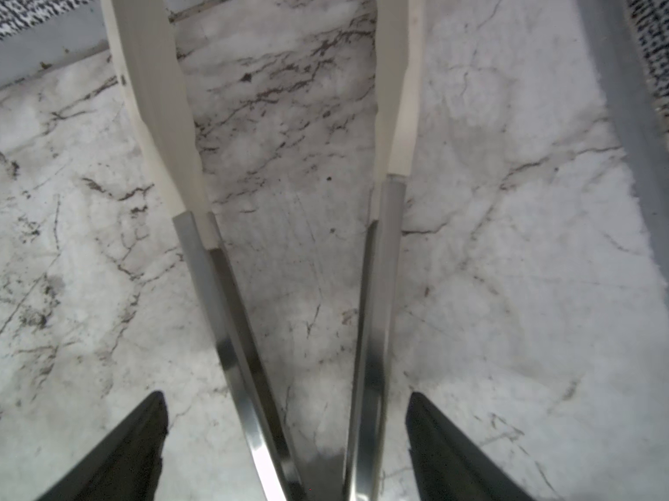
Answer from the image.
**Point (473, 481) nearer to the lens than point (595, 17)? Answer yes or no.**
Yes.

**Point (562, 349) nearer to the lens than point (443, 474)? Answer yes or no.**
No.

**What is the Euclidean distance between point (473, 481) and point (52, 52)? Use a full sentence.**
Measured point to point, point (473, 481) and point (52, 52) are 21.6 cm apart.

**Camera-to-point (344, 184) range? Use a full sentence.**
Point (344, 184) sits 11.0 cm from the camera.

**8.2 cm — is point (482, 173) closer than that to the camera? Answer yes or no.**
No.

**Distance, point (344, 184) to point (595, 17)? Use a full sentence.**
Between point (344, 184) and point (595, 17), the distance is 10.1 cm.

